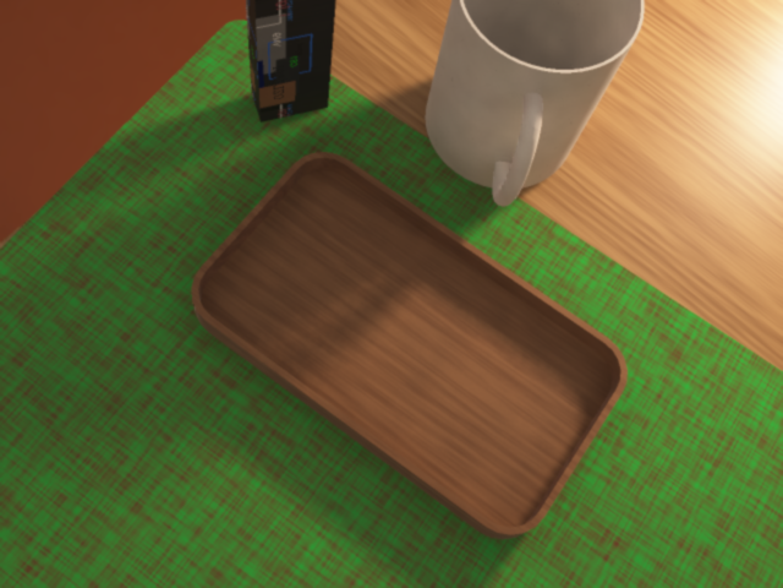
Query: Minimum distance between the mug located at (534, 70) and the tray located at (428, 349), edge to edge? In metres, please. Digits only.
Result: 0.027
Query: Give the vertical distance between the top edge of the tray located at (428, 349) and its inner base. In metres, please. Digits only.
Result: 0.015
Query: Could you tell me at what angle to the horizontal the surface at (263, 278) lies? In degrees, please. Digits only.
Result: 0
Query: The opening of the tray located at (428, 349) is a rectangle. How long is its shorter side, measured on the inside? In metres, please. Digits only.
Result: 0.119
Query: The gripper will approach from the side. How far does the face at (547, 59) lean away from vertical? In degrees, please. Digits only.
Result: 0
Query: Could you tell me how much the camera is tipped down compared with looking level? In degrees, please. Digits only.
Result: 67
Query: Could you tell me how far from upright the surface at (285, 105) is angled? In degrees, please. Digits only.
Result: 0
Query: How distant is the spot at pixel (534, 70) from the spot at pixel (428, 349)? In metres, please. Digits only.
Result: 0.162
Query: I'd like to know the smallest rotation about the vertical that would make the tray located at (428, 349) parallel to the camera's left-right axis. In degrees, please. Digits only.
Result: 35
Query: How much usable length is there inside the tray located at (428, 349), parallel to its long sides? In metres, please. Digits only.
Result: 0.218
